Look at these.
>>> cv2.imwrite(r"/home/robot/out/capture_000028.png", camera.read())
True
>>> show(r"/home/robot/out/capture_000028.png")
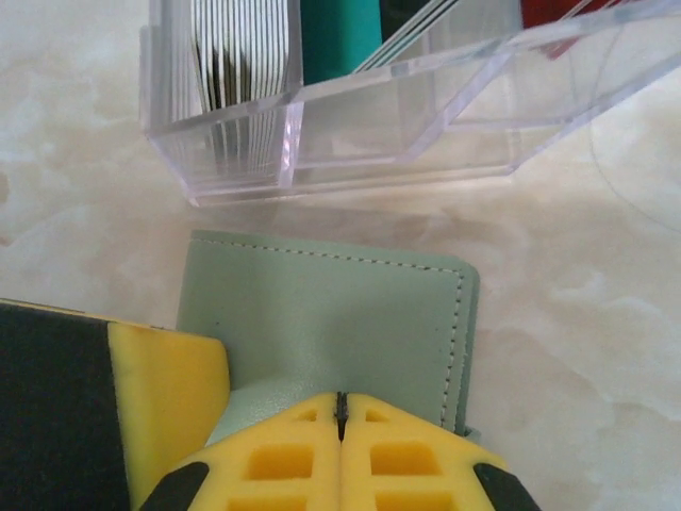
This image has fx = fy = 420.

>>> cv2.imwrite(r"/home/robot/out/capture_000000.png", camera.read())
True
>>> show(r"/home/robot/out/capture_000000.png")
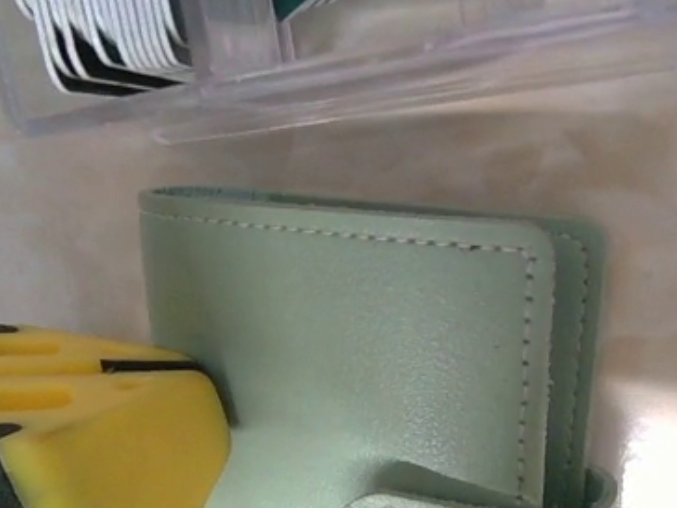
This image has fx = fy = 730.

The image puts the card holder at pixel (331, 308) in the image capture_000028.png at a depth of 9.7 centimetres.
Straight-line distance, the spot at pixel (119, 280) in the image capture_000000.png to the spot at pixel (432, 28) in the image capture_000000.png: 8.1 centimetres.
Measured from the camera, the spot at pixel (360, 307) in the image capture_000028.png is 9.5 centimetres away.
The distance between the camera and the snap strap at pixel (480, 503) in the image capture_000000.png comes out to 10.3 centimetres.
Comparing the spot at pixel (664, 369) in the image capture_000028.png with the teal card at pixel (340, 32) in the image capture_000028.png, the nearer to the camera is the teal card at pixel (340, 32) in the image capture_000028.png.
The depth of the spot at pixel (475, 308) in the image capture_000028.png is 9.5 centimetres.
